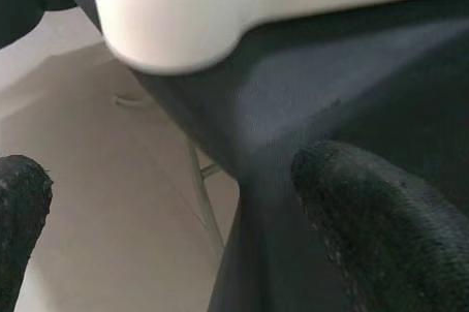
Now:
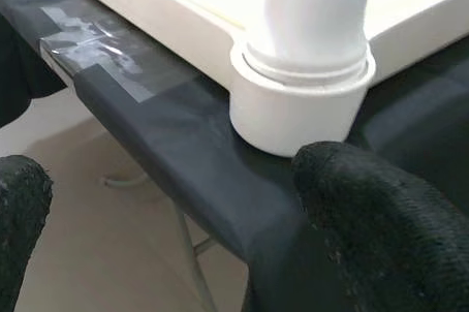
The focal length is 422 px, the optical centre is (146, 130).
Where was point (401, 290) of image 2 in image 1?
on the gripper
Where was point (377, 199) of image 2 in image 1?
on the gripper
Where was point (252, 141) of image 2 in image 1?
moved
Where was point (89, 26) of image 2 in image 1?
moved
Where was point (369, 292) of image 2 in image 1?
on the gripper
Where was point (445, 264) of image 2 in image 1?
on the gripper
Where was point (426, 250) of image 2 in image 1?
on the gripper
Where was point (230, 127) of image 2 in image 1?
moved
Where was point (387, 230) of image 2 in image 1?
on the gripper
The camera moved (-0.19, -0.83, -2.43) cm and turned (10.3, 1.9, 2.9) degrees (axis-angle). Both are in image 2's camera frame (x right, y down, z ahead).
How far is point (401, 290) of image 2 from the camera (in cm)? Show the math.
Match in image 1: it moves with the camera, so can't triangulate
Depth: about 6.7 cm
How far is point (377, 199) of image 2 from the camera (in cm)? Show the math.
Match in image 1: it moves with the camera, so can't triangulate
Depth: about 7.4 cm
